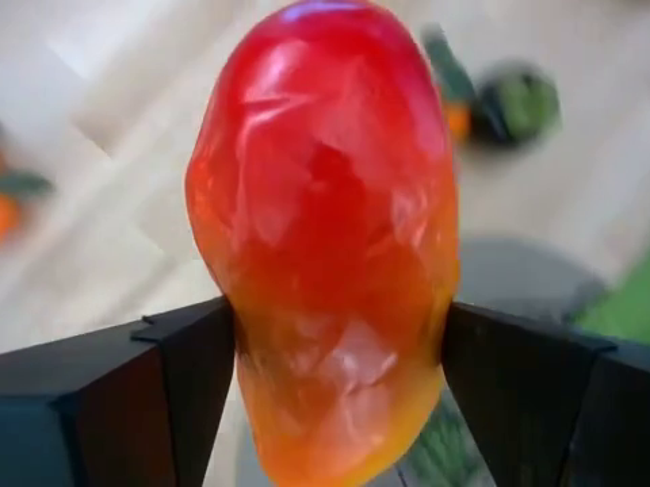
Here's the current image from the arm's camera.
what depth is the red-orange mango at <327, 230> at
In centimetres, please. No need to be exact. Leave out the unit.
10
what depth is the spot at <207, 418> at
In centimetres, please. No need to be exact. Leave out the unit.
8
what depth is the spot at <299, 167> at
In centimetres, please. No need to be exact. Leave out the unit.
9
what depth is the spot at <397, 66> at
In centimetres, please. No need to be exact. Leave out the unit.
10
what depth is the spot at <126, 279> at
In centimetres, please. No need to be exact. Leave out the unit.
31
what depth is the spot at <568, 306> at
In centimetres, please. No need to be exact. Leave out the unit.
37
